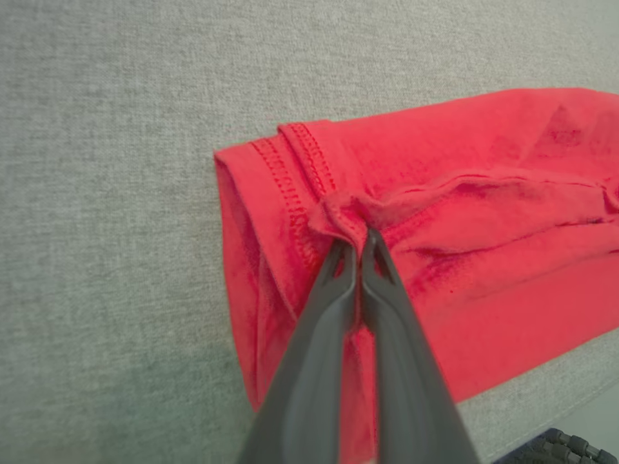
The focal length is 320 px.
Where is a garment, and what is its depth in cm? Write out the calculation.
Pixel: (521, 187)
Edges: (466, 99), (508, 378)
Size in the image = √((508 - 466)² + (378 - 99)²) = 282 px
Real size ≈ 14.3 cm
Depth = focal length × real size / size in the image = 320 × 14.3 / 282 = 16.2 cm
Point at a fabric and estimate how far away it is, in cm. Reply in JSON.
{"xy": [98, 92], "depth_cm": 10.7}
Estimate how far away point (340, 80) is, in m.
0.149
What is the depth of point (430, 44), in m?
0.182
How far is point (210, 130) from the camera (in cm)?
11.9
